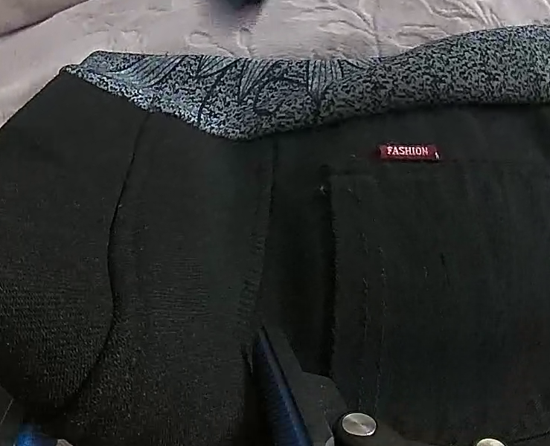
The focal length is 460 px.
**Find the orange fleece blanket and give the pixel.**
No orange fleece blanket in view, so I can't say.

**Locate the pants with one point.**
(422,276)

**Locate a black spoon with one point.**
I can't answer that: there isn't a black spoon in the photo.

